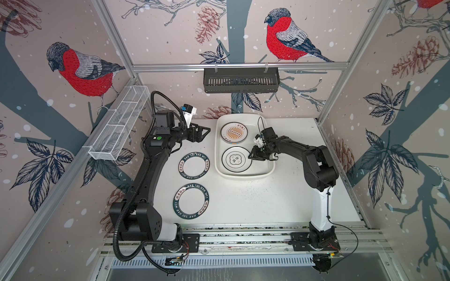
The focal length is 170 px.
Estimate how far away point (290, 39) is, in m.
0.866
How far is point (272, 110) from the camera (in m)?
1.226
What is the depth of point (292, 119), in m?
1.235
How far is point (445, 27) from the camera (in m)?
0.511
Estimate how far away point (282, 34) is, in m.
0.852
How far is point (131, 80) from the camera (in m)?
0.958
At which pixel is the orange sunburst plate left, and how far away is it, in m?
(232, 132), 1.133 m
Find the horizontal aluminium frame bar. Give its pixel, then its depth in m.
(211, 65), 0.938 m
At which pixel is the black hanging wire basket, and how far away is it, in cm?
(216, 80), 95.6 cm
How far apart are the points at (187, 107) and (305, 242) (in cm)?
76.4
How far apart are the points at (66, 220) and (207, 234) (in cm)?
52.6
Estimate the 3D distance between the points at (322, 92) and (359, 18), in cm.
40.2
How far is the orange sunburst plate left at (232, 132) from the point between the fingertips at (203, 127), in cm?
37.4
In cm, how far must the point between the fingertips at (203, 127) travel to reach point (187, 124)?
9.9
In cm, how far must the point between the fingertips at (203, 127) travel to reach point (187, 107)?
14.1
